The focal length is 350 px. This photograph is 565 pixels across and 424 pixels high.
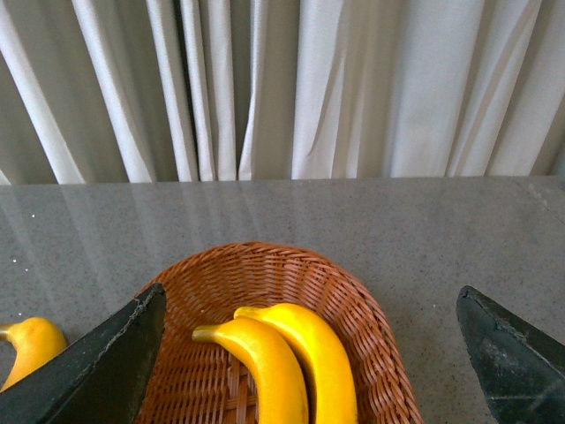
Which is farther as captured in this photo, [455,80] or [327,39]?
[455,80]

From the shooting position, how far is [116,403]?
75 mm

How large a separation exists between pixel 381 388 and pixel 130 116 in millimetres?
559

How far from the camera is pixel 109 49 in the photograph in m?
0.534

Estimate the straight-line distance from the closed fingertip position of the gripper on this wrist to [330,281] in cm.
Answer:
26.5

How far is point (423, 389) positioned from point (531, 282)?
0.729 ft

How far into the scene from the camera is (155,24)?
0.513m

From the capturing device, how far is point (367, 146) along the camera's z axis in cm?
63.8

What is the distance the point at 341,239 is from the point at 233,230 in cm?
16.1

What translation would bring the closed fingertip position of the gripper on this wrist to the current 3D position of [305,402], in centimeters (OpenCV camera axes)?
(0.9, 11.7, 16.2)

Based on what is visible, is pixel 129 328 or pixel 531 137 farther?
pixel 531 137

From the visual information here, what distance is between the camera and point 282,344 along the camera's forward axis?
29.6cm

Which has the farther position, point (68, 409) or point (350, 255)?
point (350, 255)

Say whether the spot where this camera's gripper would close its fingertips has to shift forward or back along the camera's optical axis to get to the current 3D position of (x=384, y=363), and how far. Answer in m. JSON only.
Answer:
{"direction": "forward", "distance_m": 0.177}

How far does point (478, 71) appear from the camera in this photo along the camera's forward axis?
541 millimetres

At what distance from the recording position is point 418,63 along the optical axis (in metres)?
0.539

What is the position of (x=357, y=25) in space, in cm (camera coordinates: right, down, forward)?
(10.8, -27.6, 50.3)

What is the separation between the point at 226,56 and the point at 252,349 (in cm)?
43.8

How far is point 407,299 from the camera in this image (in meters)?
0.409

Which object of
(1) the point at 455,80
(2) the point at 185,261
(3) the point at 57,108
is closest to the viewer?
(2) the point at 185,261

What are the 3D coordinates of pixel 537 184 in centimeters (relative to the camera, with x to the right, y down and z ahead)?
(46.0, -5.8, 63.0)

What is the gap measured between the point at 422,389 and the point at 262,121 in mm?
464

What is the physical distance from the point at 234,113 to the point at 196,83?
78mm

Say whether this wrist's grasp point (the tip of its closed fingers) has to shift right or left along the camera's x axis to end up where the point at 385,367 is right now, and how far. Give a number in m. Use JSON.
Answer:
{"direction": "right", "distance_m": 0.073}

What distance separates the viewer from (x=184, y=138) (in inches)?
24.30

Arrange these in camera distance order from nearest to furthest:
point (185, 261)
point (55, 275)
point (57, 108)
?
point (185, 261), point (55, 275), point (57, 108)

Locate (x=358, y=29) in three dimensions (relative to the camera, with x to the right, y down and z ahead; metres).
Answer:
(0.111, -0.272, 0.508)
